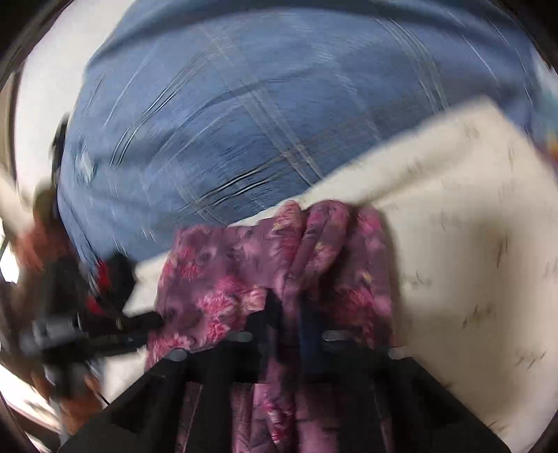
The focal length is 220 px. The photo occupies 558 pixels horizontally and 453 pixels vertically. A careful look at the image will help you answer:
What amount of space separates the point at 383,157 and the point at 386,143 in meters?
0.015

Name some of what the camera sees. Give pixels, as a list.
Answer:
- garment (223, 279)

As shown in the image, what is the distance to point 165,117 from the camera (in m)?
0.189

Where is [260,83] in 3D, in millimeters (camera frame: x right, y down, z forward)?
(-19, -135, 152)

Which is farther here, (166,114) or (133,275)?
(133,275)

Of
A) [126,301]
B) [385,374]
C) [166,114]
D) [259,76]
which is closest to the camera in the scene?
[385,374]

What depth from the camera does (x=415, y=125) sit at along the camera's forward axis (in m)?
0.141

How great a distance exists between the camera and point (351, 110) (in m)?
0.150

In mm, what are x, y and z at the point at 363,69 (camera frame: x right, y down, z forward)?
(67, -137, 125)

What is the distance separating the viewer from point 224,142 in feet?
0.638

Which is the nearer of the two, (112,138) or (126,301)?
(112,138)

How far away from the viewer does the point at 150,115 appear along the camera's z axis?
0.191 meters

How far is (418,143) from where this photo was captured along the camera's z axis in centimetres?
14.0

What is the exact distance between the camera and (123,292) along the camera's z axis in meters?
0.401

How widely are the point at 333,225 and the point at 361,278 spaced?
0.042 m

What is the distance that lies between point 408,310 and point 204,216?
0.251 metres

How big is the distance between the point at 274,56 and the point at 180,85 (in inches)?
4.09

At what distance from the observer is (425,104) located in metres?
0.126
